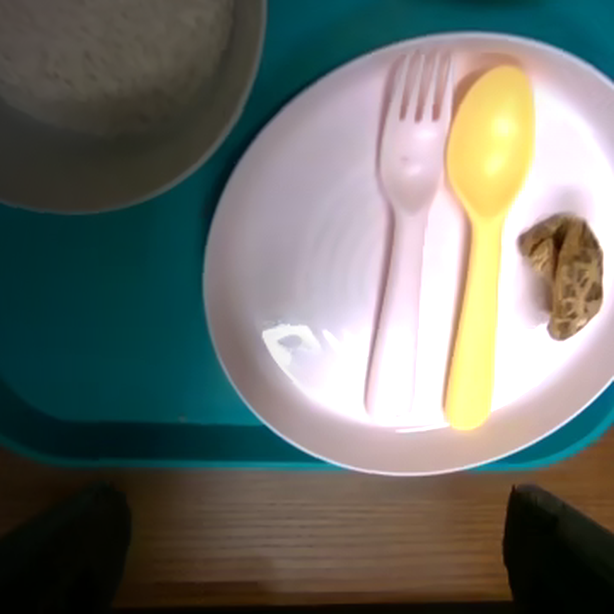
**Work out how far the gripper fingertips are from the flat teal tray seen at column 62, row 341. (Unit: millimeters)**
183

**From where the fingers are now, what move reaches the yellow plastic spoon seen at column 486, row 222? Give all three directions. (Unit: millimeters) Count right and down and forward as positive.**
(67, -7, 141)

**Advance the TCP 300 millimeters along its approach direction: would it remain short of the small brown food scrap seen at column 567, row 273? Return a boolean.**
false

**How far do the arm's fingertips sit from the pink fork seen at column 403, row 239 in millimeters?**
149

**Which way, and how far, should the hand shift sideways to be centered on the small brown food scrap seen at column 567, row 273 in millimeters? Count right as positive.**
97

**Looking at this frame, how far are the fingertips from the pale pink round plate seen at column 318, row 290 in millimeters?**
145

